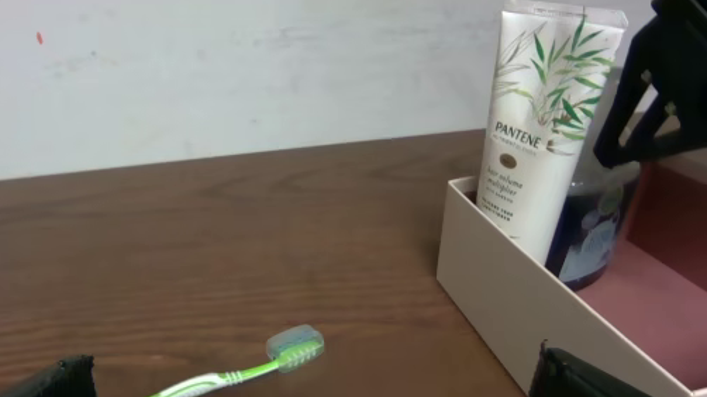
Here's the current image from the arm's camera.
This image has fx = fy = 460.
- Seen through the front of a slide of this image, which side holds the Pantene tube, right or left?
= right
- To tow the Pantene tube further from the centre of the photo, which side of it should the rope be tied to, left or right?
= right
